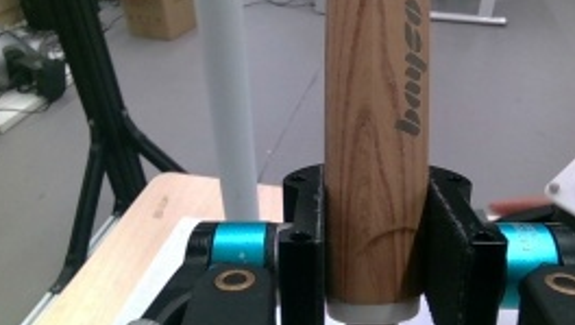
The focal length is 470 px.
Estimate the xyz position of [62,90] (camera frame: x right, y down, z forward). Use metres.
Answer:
(-0.965, -0.307, 2.136)

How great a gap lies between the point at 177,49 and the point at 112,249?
6.871ft

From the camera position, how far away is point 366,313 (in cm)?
8.9

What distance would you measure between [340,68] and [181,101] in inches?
80.85

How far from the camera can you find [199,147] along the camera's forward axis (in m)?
1.794

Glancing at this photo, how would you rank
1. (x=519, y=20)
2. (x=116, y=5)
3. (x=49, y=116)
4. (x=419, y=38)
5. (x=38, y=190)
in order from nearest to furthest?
(x=419, y=38) → (x=38, y=190) → (x=49, y=116) → (x=519, y=20) → (x=116, y=5)

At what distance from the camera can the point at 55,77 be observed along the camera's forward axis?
82.20 inches

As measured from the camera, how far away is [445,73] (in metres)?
2.188

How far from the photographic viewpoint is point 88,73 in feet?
4.082

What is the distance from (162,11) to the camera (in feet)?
8.218

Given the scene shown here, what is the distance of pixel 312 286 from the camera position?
0.077m

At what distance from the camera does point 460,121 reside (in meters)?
1.850

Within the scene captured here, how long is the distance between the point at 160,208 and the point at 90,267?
0.115 meters

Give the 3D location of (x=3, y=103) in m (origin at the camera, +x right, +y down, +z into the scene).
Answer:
(-1.145, -0.236, 2.021)

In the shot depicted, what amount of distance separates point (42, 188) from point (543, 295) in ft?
5.928

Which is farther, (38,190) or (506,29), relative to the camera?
(506,29)

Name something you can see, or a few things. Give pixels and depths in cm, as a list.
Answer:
- wooden handle [373, 107]: 8.7 cm

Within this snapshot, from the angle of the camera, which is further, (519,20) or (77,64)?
(519,20)
